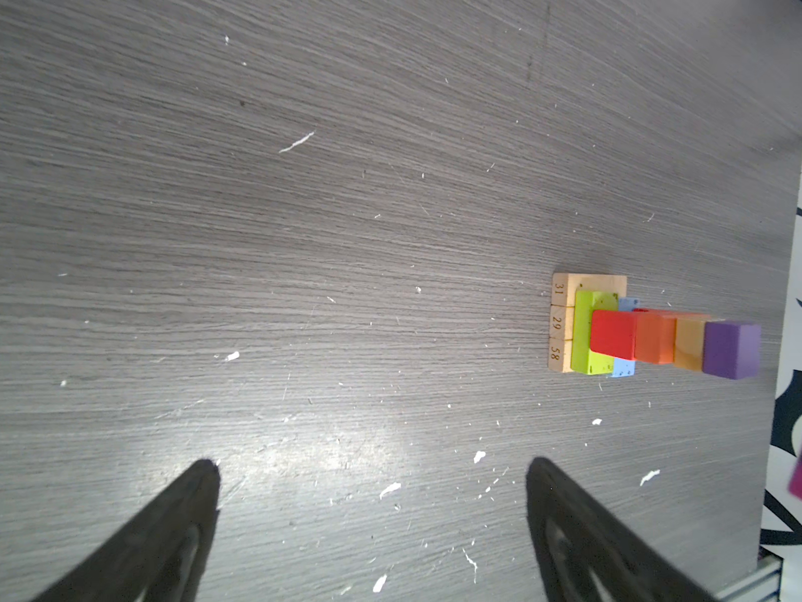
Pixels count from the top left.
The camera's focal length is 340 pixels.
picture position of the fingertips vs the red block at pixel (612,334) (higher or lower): lower
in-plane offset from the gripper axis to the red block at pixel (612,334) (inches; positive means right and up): [7, -2]
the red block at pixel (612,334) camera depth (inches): 9
